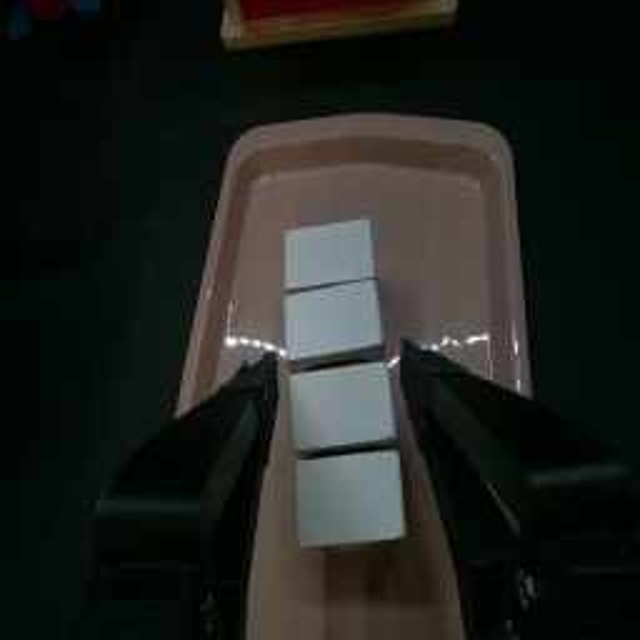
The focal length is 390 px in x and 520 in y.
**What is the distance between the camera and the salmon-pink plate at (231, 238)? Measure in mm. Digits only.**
209

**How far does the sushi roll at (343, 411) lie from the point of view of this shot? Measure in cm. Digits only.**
13.7

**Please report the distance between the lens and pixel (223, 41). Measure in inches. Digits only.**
10.2

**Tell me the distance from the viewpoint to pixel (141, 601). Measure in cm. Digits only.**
6.7

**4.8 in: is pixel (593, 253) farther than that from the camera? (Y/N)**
Y

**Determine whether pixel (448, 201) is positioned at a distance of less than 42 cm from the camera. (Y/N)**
Y

